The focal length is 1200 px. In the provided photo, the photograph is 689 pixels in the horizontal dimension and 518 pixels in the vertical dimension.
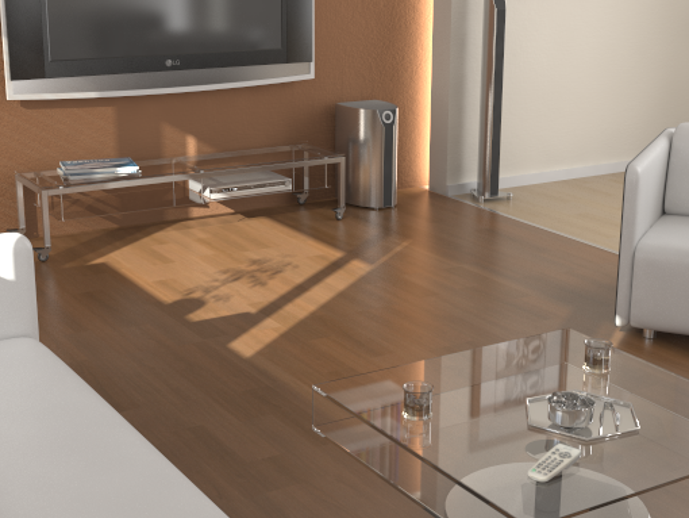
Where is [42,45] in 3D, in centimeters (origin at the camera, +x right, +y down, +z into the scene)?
(-137, -97, 546)

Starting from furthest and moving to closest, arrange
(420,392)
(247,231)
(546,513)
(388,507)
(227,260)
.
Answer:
(247,231) → (227,260) → (388,507) → (420,392) → (546,513)

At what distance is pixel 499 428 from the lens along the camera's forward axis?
2.93 metres

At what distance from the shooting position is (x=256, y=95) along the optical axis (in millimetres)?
6184

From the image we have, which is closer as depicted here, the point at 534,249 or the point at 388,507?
the point at 388,507

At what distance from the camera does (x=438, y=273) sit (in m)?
5.21

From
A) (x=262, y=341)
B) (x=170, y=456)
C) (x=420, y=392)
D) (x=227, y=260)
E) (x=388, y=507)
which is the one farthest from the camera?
(x=227, y=260)

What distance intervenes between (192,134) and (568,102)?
2283 mm

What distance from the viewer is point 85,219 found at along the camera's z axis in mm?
5867

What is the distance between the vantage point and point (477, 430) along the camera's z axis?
292cm

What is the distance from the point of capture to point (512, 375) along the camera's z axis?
3.26m

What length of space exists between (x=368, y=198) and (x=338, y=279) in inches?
50.2

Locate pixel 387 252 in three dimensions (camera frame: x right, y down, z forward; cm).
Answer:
(20, -3, 554)

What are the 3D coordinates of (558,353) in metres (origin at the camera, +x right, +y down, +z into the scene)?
(0.61, 0.27, 3.43)

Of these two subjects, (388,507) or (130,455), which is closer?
(130,455)

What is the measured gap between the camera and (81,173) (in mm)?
5453

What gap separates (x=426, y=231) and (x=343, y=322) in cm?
142

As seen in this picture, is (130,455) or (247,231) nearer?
(130,455)

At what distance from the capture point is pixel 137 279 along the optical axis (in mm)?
5119

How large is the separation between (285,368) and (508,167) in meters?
3.09

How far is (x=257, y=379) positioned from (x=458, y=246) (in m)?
1.87

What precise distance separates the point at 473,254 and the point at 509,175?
58.6 inches

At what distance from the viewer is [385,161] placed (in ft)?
20.6
